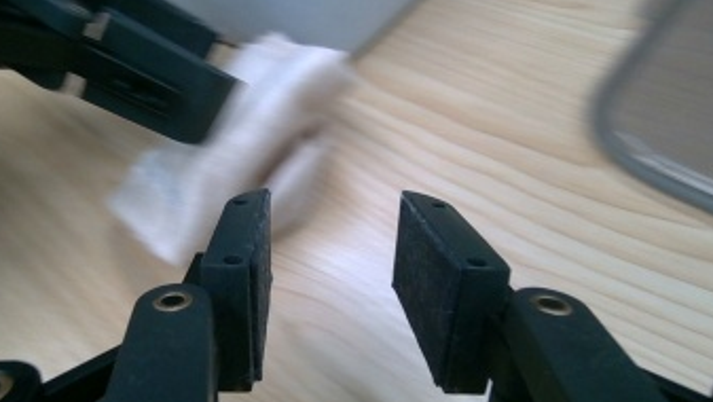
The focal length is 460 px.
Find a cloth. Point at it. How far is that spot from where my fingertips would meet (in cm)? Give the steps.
Where the fingertips would meet: at (334, 240), depth: about 11.2 cm
Cloth: at (265, 149), depth: about 14.7 cm
Ahead = object depth - fingertip depth = 14.7 - 11.2 = 3.5 cm
Right of the fingertips: about -1.9 cm
Down from the fingertips: about -2.7 cm
Total distance = sqrt(ahead^2 + right^2 + down^2) = sqrt(3.5^2 + (-1.9)^2 + (-2.7)^2) = 4.8 cm
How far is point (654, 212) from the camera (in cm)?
15.7
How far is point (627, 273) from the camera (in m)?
0.145
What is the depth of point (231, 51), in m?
0.231
